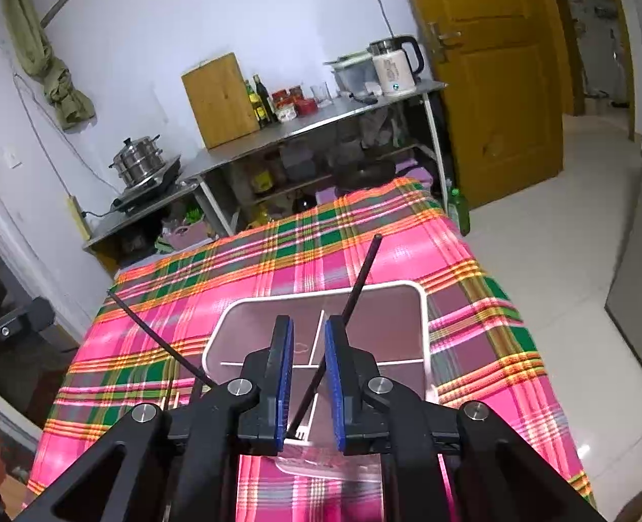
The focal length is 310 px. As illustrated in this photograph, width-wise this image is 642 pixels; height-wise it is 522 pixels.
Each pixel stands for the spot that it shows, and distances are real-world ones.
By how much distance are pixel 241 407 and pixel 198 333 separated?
15.43 inches

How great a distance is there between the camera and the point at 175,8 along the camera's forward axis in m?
1.071

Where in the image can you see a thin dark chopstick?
(359, 282)

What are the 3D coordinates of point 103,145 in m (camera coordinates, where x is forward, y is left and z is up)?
(1.409, 1.261, 0.662)

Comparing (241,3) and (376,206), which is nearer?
(376,206)

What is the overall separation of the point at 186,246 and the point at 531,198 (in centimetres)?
180.6

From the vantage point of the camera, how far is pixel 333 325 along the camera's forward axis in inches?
4.44

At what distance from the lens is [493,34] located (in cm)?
99.9

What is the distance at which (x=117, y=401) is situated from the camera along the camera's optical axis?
1.210ft

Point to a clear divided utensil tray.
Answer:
(375, 308)

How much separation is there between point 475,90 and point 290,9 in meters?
0.972

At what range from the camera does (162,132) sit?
4.757 feet

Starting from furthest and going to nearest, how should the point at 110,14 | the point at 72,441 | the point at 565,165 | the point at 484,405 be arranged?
the point at 565,165, the point at 110,14, the point at 72,441, the point at 484,405

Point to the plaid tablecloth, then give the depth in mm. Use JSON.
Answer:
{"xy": [258, 272], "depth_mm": 506}

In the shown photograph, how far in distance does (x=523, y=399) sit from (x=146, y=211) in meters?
1.396

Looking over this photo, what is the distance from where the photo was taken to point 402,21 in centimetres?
124.3

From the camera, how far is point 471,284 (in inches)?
12.90

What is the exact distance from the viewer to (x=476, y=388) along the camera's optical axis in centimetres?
23.9

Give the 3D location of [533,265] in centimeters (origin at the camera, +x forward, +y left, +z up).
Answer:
(113.4, -92.4, -3.0)

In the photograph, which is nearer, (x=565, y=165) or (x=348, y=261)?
(x=348, y=261)
